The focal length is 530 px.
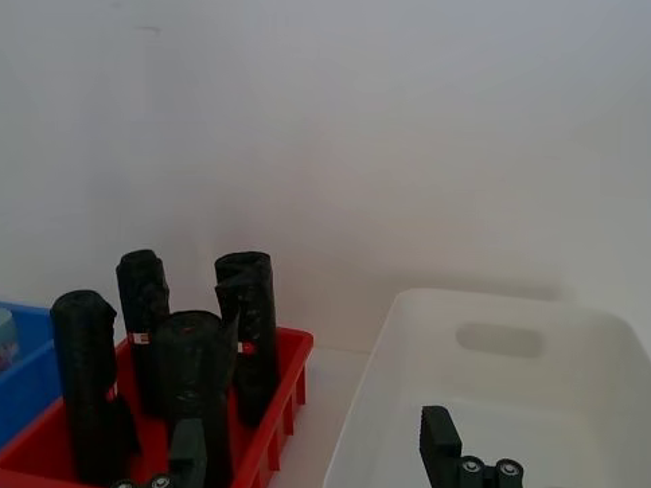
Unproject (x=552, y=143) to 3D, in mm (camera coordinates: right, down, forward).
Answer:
(207, -92, 496)

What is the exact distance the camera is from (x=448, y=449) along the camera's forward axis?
0.486 feet

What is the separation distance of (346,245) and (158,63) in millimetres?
279

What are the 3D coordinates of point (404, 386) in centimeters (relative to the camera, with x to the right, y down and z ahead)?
(7.6, 13.9, 51.5)

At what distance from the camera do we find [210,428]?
1.120 feet

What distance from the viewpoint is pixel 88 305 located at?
0.357m

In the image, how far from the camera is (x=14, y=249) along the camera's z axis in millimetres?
688

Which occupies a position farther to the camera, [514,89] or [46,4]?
[46,4]

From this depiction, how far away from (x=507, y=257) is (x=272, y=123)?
0.276m

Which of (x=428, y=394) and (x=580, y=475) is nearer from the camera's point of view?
(x=580, y=475)

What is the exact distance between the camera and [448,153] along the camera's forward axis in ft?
1.712

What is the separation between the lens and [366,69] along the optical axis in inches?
20.22

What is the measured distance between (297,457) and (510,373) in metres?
0.214

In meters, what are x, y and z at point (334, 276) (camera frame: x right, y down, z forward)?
(0.009, 0.037, 0.595)

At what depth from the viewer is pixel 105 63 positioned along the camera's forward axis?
0.573 m

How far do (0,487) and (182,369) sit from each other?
14.6 cm

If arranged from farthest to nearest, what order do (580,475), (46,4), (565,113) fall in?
(46,4)
(565,113)
(580,475)

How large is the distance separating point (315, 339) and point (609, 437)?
1.036 feet

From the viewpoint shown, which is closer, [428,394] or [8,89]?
[428,394]

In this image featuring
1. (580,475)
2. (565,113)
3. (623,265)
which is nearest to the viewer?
(580,475)

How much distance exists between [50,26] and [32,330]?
1.091 ft

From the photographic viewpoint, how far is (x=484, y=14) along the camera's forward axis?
0.475 meters

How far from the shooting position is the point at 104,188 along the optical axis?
0.626m
